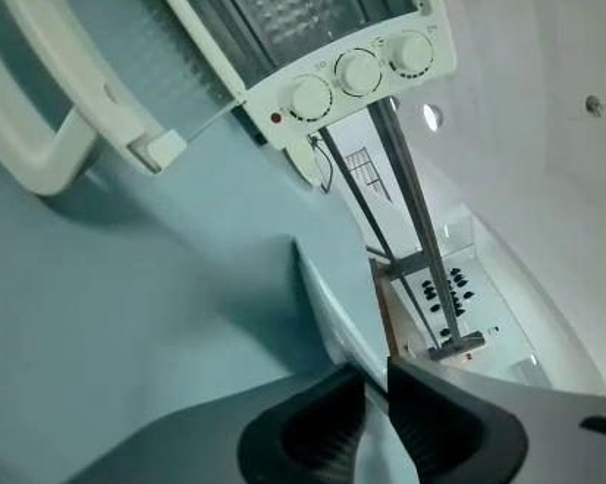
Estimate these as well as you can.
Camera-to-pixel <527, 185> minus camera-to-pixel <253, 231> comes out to 1906 millimeters.
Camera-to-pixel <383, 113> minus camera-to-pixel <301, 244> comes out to 311 millimeters.
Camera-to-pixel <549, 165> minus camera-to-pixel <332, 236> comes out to 1313 millimeters.
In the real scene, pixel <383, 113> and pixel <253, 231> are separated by 621 millimeters, point to point.
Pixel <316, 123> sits 250 millimeters from the camera.
